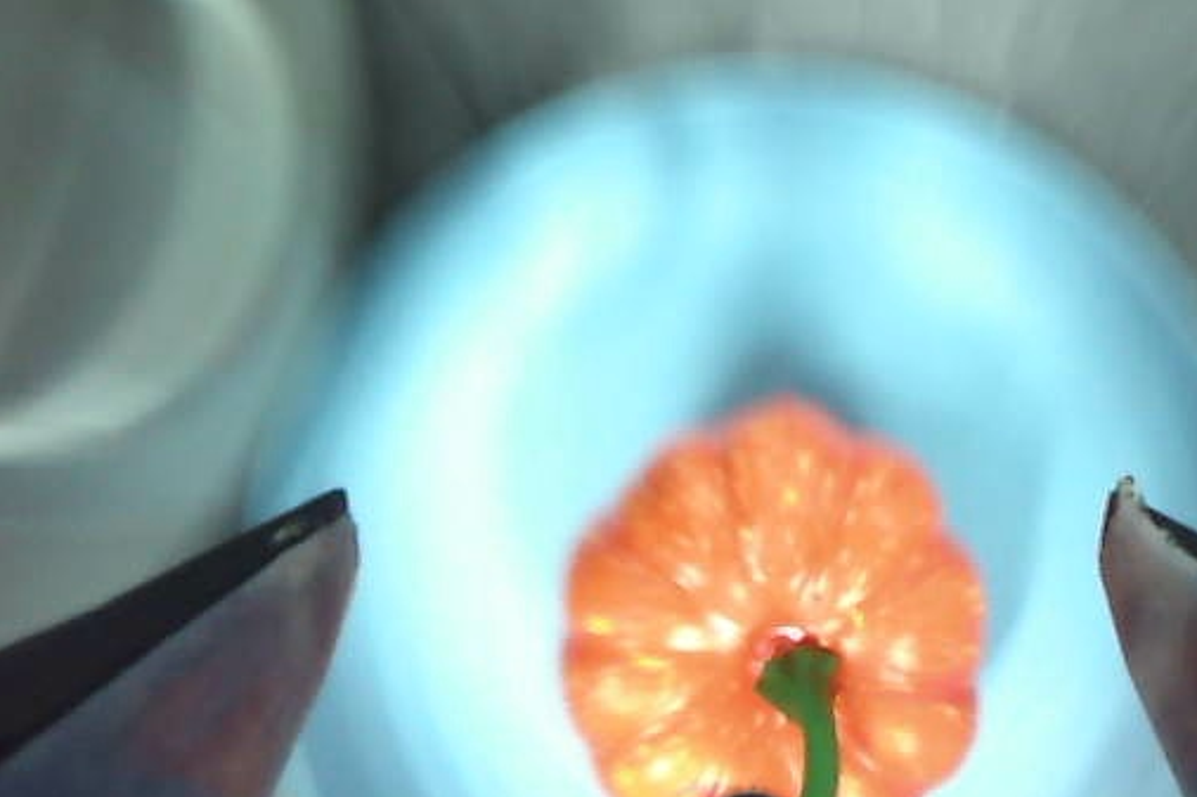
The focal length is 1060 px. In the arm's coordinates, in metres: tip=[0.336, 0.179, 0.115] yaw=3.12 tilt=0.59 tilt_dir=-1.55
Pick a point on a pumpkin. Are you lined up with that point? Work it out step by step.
Pumpkin: at (779, 613)
Where the gripper would land: (737, 525)
Offset right in the picture ≈ 0.007 m
Offset up in the picture ≈ -0.014 m
Picture right, in the arm's axes = (cos(yaw), sin(yaw)) = (cos(3.12), sin(3.12)) = (-1.000, 0.022)
Picture up, in the arm's axes = (-sin(yaw), cos(yaw)) = (-0.022, -1.000)
Move = offset right × picture right + offset up × picture up = 0.007 × (-1.000, 0.022) + (-0.014) × (-0.022, -1.000) = (-0.007, 0.014) m
Target = tip + move = (0.336, 0.179) + (-0.007, 0.014) = (0.329, 0.193) m
Length of the move = √((-0.007)² + 0.014²) = 0.016 m
Lined up (within 0.02 m)? 0.016 < 0.02, so yes
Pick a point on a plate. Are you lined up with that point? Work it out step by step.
Plate: at (1070, 365)
Where the gripper would land: (737, 525)
Offset right in the picture ≈ 0.070 m
Offset up in the picture ≈ 0.036 m
Picture right, in the arm's axes = (cos(yaw), sin(yaw)) = (cos(3.12), sin(3.12)) = (-1.000, 0.022)
Picture up, in the arm's axes = (-sin(yaw), cos(yaw)) = (-0.022, -1.000)
Move = offset right × picture right + offset up × picture up = 0.070 × (-1.000, 0.022) + 0.036 × (-0.022, -1.000) = (-0.071, -0.034) m
Target = tip + move = (0.336, 0.179) + (-0.071, -0.034) = (0.265, 0.145) m
Length of the move = √((-0.071)² + (-0.034)²) = 0.079 m
Lined up (within 0.02 m)? 0.079 ≥ 0.02, so no
